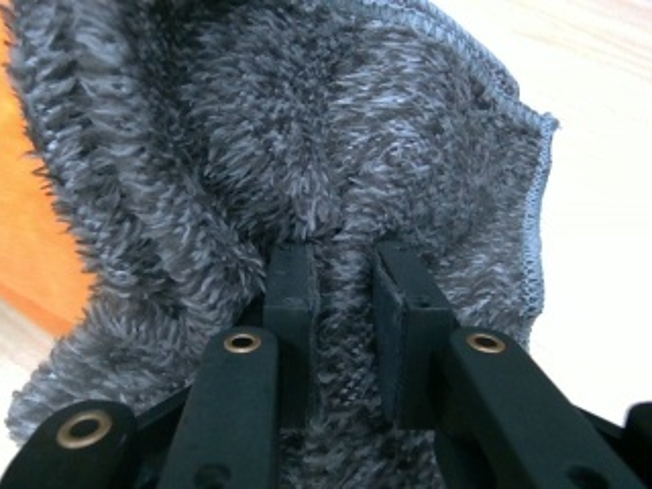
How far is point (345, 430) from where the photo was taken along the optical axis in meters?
0.09

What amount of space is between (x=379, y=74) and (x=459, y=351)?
0.08 m

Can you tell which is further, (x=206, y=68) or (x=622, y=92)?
(x=622, y=92)

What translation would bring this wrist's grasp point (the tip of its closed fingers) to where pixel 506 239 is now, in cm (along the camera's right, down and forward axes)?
(5.4, -0.8, 2.9)

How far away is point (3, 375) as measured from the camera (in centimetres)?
16.1

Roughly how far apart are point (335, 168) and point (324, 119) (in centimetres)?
1.3

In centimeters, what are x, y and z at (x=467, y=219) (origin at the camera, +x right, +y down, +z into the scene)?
(4.4, -0.8, 13.9)

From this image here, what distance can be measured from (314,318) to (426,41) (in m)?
0.09

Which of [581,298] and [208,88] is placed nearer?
[208,88]

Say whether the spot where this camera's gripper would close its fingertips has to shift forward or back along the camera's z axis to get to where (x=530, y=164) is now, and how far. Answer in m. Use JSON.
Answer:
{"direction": "forward", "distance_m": 0.050}

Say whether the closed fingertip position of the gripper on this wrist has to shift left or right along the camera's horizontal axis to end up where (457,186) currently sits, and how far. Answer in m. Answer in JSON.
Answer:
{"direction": "right", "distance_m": 0.036}

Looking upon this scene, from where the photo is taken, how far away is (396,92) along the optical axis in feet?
0.38

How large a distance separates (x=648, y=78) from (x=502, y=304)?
21.8 centimetres

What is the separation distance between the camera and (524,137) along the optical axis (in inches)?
6.47

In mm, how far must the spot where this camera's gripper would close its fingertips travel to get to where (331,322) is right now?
23

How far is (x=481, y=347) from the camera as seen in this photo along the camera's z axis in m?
0.07

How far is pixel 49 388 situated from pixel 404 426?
7.0 centimetres

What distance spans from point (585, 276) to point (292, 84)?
159 millimetres

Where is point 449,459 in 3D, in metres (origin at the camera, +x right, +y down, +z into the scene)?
(0.019, 0.034, 0.070)

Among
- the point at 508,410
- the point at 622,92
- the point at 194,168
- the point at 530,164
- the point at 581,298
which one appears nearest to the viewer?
the point at 508,410

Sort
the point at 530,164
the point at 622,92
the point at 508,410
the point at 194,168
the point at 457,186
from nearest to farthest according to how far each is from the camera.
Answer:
the point at 508,410
the point at 194,168
the point at 457,186
the point at 530,164
the point at 622,92

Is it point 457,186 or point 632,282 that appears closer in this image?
point 457,186

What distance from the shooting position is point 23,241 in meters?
0.09

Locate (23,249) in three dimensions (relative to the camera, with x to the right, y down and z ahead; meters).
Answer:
(-0.067, 0.001, 0.094)

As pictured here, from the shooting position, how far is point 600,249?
7.94 inches

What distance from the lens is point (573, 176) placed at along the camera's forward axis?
220mm

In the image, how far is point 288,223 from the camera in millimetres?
96
